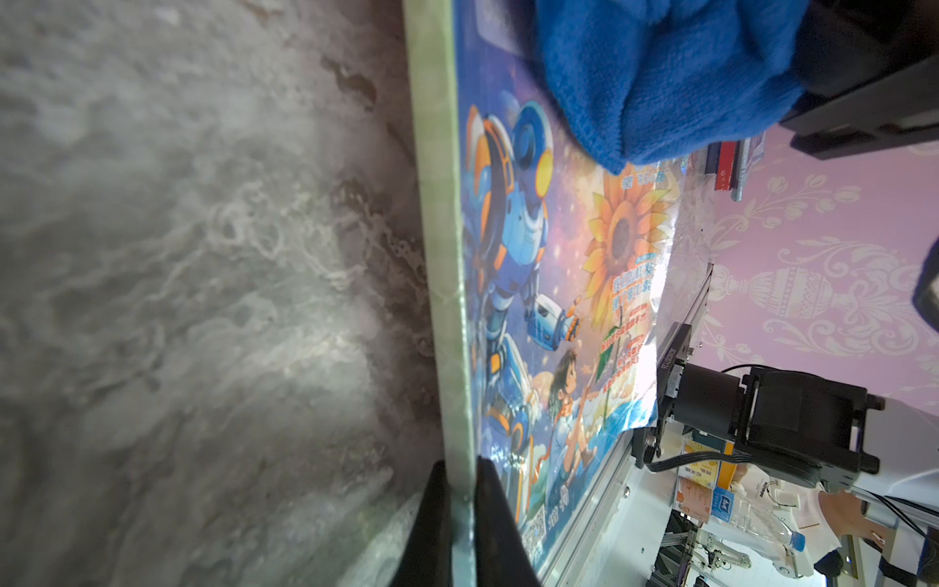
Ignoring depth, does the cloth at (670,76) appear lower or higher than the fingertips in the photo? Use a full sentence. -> The cloth at (670,76) is higher in the photo.
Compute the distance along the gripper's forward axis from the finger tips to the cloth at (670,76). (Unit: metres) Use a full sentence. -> The along-axis distance from the fingertips to the cloth at (670,76) works out to 0.049 m.
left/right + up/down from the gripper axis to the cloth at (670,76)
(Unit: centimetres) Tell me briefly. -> Shift 5.9 cm to the right and 9.6 cm up.
